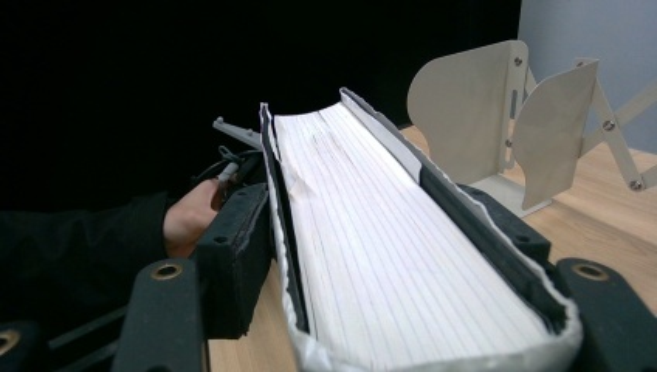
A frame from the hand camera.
Depth of the point at <278, 289> from the viewer? In cm, please. Roughly is fine.
=> 36
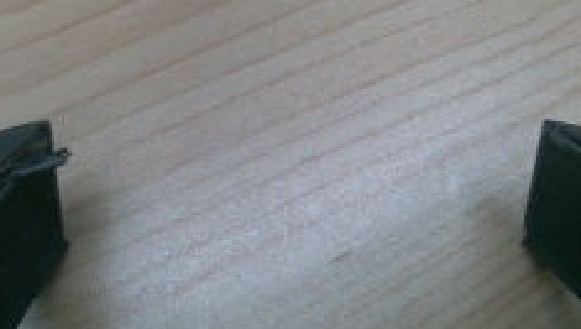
Depth of the point at <85, 152> from the viewer? In cm, please. Roughly is fine.
=> 11
